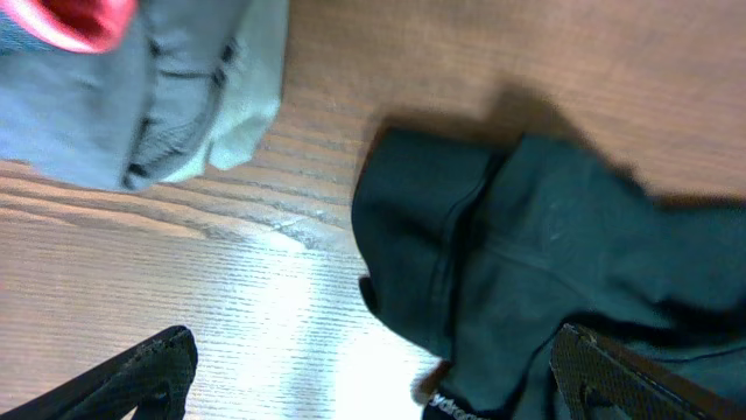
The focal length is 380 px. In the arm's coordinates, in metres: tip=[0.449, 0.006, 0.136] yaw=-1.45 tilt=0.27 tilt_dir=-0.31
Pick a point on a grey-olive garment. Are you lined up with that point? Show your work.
Grey-olive garment: at (107, 114)
Where the gripper would land: (348, 215)
Offset right in the image ≈ -0.103 m
Offset up in the image ≈ 0.057 m
Image right, in the arm's axes = (cos(yaw), sin(yaw)) = (cos(-1.45), sin(-1.45)) = (0.121, -0.993)
Image up, in the arm's axes = (-sin(yaw), cos(yaw)) = (0.993, 0.121)
Move = offset right × image right + offset up × image up = -0.103 × (0.121, -0.993) + 0.057 × (0.993, 0.121) = (0.044, 0.109) m
Goal = tip + move = (0.449, 0.006) + (0.044, 0.109) = (0.493, 0.115) m
Length of the move = √(0.044² + 0.109²) = 0.118 m
Lined up (within 0.02 m)? 0.118 ≥ 0.02, so no
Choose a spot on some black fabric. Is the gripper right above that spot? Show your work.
Black fabric: at (521, 245)
Where the gripper would land: (348, 215)
Offset right in the image ≈ 0.094 m
Offset up in the image ≈ -0.010 m
Image right, in the arm's axes = (cos(yaw), sin(yaw)) = (cos(-1.45), sin(-1.45)) = (0.121, -0.993)
Image up, in the arm's axes = (-sin(yaw), cos(yaw)) = (0.993, 0.121)
Move = offset right × image right + offset up × image up = 0.094 × (0.121, -0.993) + (-0.010) × (0.993, 0.121) = (0.001, -0.095) m
Goal = tip + move = (0.449, 0.006) + (0.001, -0.095) = (0.450, -0.089) m
Length of the move = √(0.001² + (-0.095)²) = 0.095 m
Lined up (within 0.02 m)? 0.095 ≥ 0.02, so no
